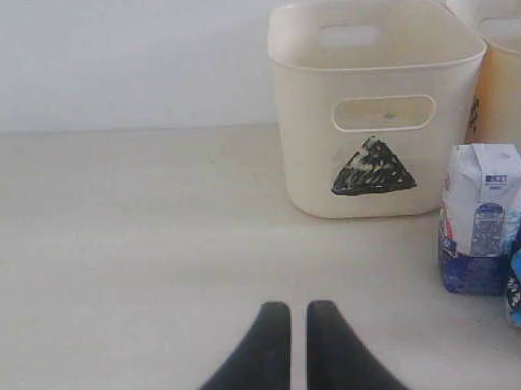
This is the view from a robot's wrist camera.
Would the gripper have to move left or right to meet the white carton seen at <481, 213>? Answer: right
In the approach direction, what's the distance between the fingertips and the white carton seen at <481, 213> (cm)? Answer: 22.0
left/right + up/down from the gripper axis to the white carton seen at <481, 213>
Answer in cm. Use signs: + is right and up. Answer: [11.5, -4.6]
